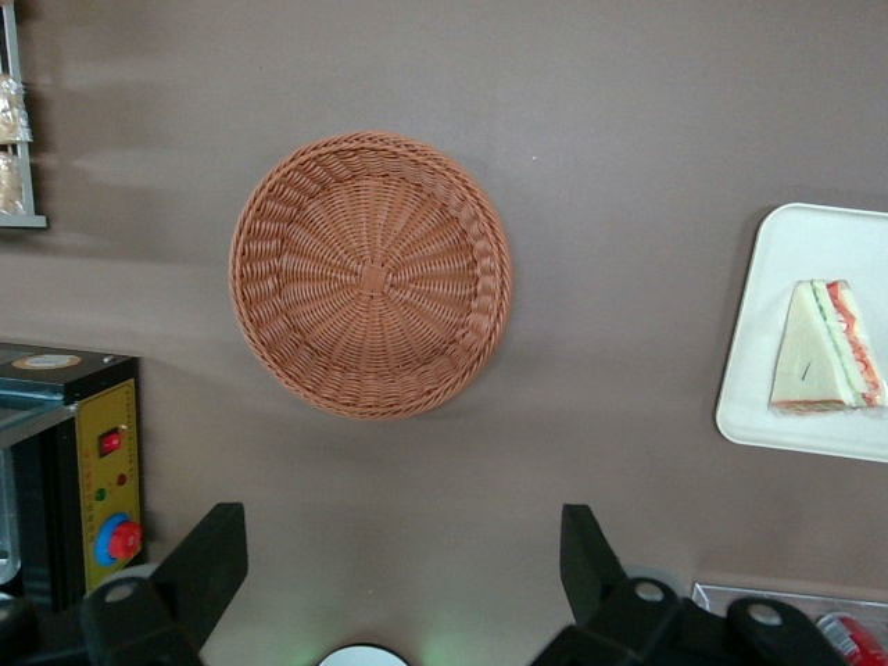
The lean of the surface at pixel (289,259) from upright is 82 degrees.
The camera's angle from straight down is 12 degrees.
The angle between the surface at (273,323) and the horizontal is 55 degrees.
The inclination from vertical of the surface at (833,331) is 42 degrees.
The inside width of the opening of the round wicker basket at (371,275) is 27.4 cm.
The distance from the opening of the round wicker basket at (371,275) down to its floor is 4.4 cm.
